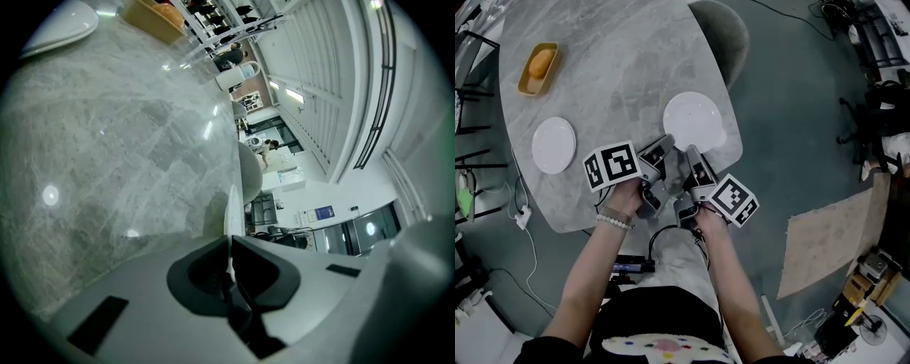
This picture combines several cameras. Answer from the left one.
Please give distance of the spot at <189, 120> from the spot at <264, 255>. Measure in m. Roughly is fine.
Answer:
0.20 m.
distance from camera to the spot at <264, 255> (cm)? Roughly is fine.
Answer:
6 cm.
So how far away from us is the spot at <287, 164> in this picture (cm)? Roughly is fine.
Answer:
267 cm.
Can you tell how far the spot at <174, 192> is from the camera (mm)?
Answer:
105 mm.
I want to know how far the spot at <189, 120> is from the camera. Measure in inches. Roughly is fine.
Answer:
6 in.
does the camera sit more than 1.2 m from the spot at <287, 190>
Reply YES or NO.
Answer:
YES.
